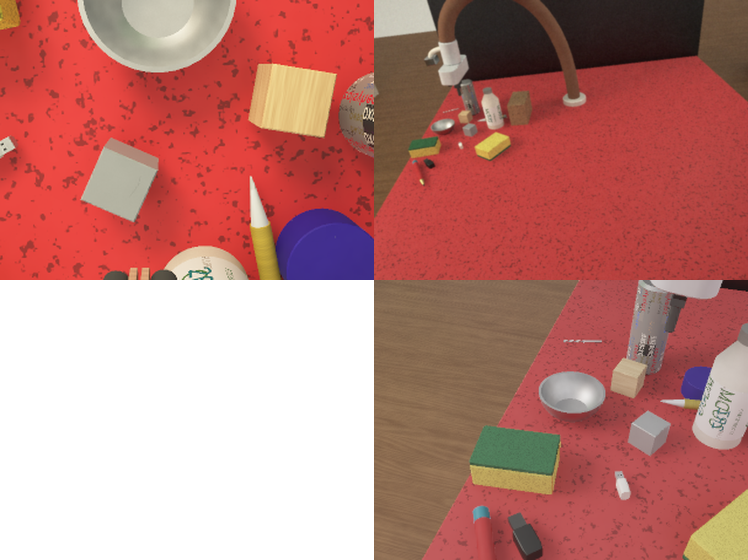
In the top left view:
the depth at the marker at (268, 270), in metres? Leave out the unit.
0.265

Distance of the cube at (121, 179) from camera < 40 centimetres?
yes

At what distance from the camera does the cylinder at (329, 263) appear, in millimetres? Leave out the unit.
252

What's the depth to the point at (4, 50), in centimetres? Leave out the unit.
24.5

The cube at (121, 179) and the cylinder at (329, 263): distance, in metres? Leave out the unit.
0.131

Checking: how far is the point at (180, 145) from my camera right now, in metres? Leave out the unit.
0.261

